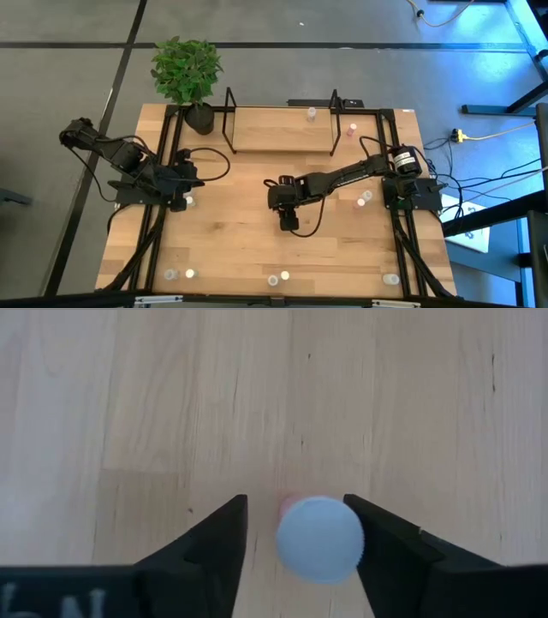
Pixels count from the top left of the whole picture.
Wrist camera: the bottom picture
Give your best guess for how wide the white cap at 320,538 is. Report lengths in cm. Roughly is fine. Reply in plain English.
The width across the white cap at 320,538 works out to 3 centimetres.

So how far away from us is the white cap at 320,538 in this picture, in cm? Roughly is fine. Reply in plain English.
Looking through the camera, the white cap at 320,538 is about 8 centimetres away.

